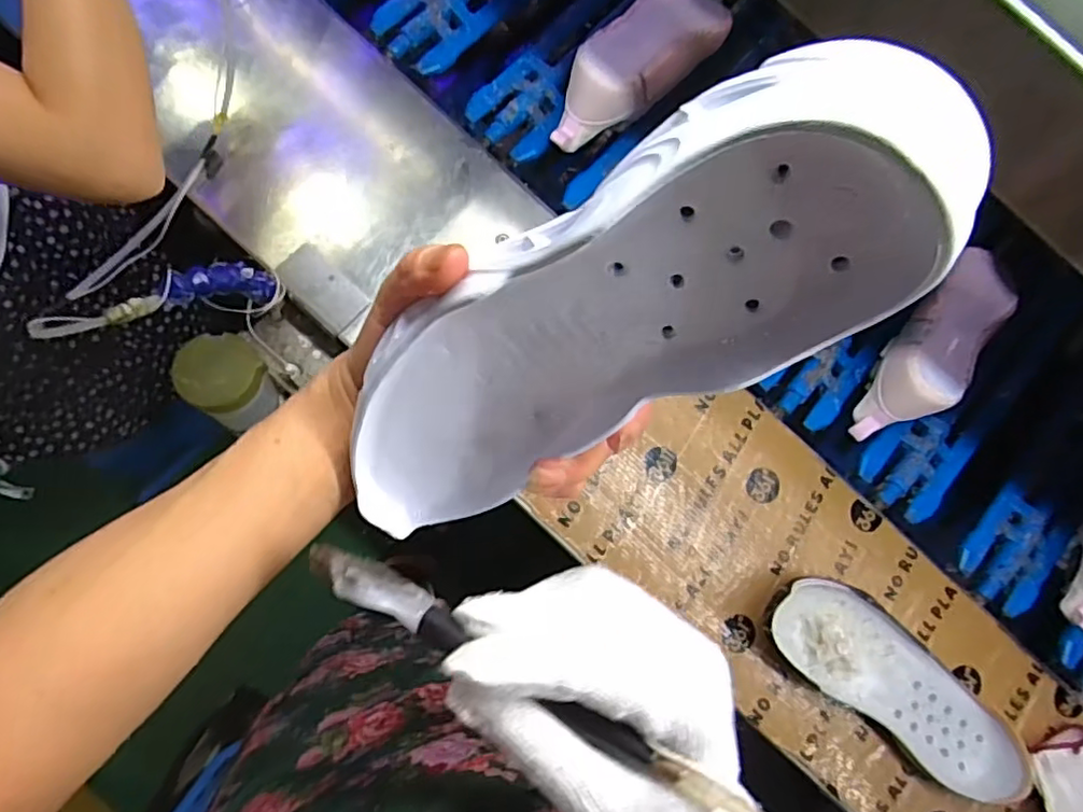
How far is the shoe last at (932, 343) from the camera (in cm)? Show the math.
Edge pixels: (993, 257), (852, 438)
Real size ≈ 22.5 cm
Apparent size = √((993 - 852)² + (438 - 257)²) = 229 px
Focal length ≈ 660 px
Distance from the camera = focal length × real size / apparent size = 660 × 22.5 / 229 = 64.8 cm
